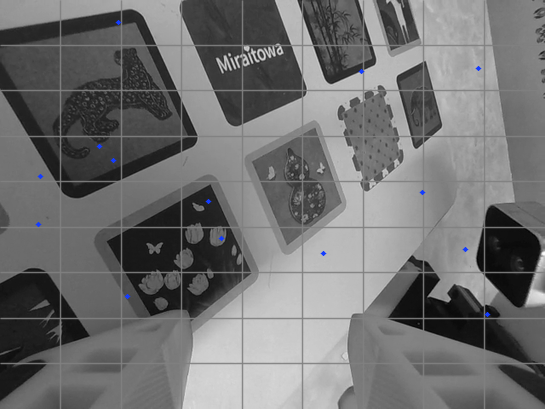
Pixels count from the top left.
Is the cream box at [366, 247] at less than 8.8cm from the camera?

no

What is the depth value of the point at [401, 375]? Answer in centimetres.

6.1

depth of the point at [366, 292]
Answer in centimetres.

15.3

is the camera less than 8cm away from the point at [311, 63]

no

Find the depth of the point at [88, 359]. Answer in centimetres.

6.8

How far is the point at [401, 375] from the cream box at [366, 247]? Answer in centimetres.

9.7

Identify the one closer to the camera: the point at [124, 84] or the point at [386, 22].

point at [124, 84]

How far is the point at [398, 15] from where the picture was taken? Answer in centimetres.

16.9

